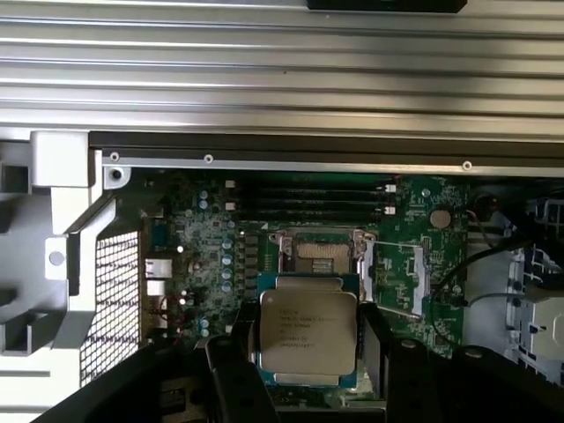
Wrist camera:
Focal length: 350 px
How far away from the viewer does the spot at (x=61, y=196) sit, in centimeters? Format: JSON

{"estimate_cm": 18.6}

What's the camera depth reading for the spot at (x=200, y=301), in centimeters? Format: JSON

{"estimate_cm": 33.9}

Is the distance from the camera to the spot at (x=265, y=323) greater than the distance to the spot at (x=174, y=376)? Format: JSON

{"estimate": true}

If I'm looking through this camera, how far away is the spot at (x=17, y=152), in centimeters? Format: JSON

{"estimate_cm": 34.1}

